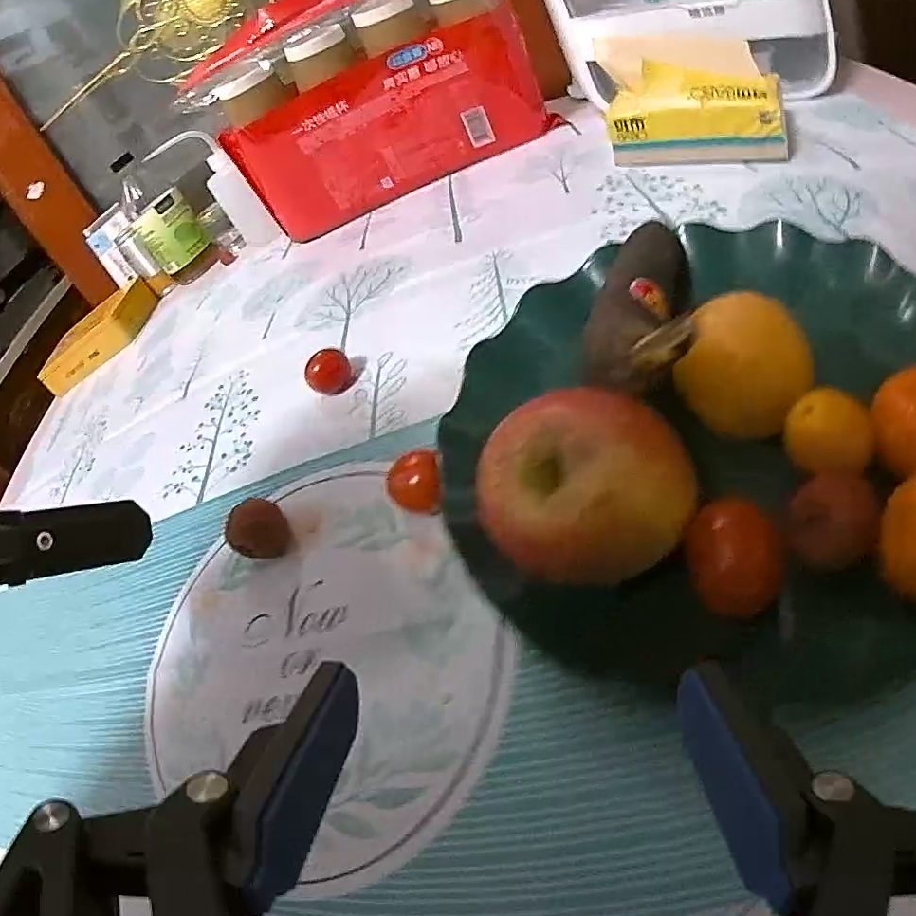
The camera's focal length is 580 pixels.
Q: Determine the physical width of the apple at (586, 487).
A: 2.5 inches
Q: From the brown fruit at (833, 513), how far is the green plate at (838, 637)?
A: 1.5 inches
